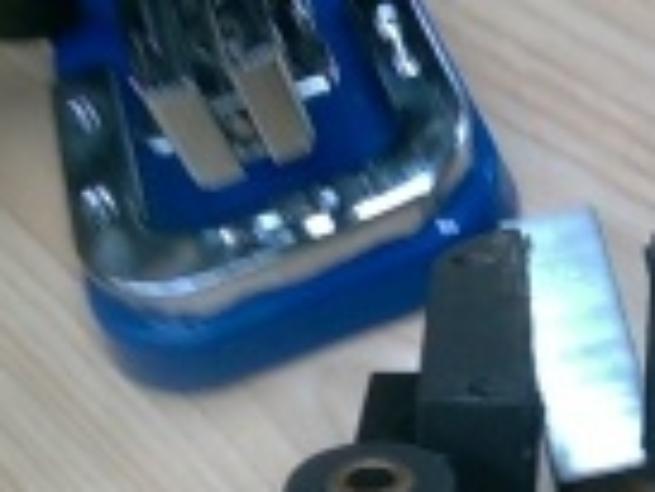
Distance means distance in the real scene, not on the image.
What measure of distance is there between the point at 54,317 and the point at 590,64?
8.6 centimetres

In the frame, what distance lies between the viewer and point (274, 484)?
0.13 meters

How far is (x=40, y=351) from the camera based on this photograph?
151mm

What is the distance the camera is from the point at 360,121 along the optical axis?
5.47 inches

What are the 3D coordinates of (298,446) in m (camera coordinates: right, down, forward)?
(-0.003, 0.025, 0.131)

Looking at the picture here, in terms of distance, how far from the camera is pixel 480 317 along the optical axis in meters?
0.08

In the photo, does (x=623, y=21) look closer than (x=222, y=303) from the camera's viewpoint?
No

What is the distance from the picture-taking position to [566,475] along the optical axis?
98 millimetres

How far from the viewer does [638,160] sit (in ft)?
0.47

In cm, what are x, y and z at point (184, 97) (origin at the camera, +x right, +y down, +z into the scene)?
(-1.5, -1.6, 11.5)

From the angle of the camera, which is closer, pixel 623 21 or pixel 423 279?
pixel 423 279

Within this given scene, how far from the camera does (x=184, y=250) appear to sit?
133 mm

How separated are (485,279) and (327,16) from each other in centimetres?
7.7

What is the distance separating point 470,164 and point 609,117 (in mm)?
28

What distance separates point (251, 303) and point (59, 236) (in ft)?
0.14

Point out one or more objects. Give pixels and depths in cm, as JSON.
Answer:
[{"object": "staple strip", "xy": [576, 341], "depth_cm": 10.3}]

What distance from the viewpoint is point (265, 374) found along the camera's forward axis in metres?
0.14
